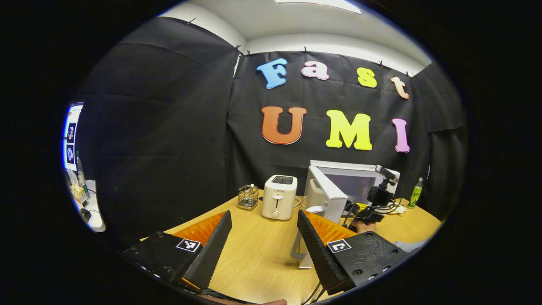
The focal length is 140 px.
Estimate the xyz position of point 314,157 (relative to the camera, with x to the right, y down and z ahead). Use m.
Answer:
(0.299, 0.020, 0.859)

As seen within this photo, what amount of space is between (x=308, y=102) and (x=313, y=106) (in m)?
0.052

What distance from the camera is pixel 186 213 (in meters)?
0.713

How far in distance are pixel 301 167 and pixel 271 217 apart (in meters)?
0.493

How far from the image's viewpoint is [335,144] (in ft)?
2.714

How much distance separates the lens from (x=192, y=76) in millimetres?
647

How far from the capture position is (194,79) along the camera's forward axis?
0.670 metres

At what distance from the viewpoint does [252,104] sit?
0.958 metres

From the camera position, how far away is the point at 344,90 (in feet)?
2.645

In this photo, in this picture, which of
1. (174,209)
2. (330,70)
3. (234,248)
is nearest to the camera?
(234,248)

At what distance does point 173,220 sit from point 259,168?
0.748 meters

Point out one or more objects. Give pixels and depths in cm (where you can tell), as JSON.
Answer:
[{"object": "handle", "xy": [295, 245]}, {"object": "small wire rack", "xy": [248, 197]}, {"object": "toaster", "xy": [278, 197], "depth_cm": 45.6}]

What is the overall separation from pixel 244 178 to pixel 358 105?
107.5cm

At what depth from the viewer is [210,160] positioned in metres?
0.877

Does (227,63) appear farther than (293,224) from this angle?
Yes

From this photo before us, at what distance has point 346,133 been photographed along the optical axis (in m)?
0.809

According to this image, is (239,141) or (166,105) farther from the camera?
(239,141)

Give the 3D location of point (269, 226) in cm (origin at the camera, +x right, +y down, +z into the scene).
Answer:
(-0.2, 28.8, 42.1)
